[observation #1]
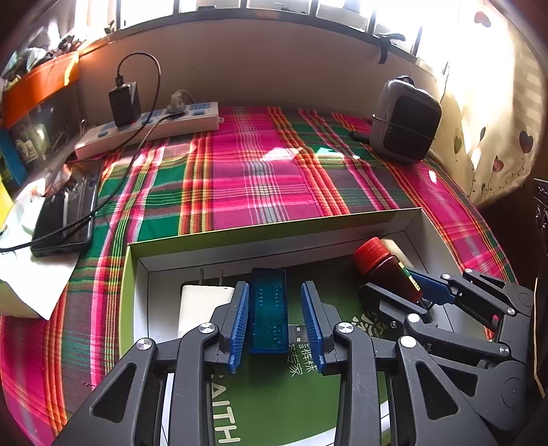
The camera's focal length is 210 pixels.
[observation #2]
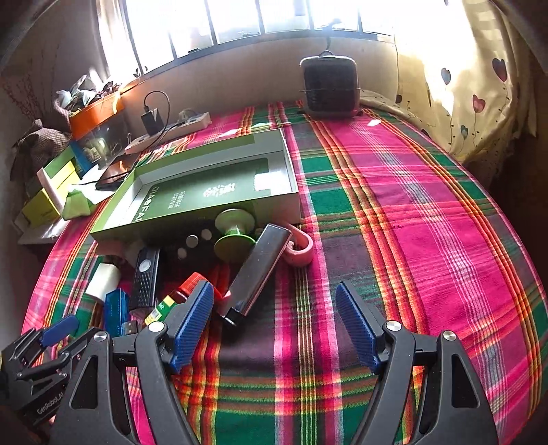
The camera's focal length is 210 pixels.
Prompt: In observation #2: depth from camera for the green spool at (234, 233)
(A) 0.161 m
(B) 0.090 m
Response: A

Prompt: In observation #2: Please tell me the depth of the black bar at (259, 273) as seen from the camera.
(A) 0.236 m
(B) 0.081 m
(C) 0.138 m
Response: C

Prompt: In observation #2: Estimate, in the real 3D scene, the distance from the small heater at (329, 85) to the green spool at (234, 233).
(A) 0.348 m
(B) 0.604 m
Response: A

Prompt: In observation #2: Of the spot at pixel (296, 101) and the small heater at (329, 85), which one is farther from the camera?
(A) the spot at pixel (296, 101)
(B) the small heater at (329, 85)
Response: A

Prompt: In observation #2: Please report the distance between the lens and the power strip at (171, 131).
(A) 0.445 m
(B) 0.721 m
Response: A

